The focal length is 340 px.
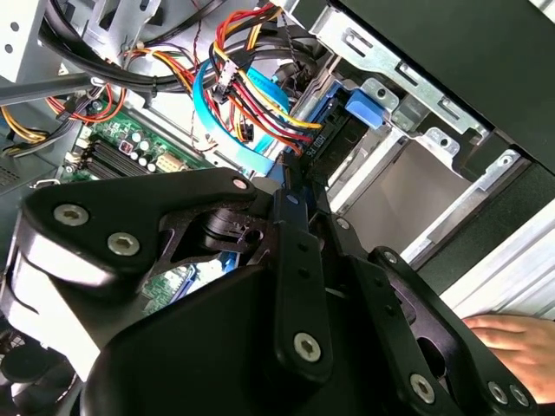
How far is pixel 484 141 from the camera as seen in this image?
139 mm

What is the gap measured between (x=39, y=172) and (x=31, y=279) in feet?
1.014

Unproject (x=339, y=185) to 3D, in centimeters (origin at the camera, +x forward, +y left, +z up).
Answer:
(17.1, -3.2, 1.1)

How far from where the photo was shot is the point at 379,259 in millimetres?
118

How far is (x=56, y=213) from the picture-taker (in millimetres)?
69

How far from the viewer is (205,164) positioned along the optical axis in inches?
12.65

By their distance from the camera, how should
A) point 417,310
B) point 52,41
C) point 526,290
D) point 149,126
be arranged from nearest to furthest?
point 417,310 < point 52,41 < point 149,126 < point 526,290

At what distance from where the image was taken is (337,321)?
3.35 inches

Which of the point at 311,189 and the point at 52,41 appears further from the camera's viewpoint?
the point at 52,41

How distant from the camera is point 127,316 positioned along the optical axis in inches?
2.76

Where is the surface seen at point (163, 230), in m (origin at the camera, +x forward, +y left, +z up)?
(0.088, 0.029, -0.006)

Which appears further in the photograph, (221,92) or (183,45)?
(183,45)

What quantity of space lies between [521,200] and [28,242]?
0.557 ft

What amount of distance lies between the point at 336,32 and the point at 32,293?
125 mm

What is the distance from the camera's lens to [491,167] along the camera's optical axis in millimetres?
144

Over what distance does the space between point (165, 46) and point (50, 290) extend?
9.97 inches

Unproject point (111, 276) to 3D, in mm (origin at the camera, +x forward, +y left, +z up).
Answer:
(65, 32, -14)

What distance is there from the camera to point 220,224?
10.8cm

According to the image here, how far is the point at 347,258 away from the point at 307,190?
0.046 m

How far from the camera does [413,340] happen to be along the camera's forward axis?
81mm

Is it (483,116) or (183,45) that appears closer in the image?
(483,116)

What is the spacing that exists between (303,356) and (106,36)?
0.258 metres

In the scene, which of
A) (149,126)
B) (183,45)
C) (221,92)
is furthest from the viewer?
(149,126)
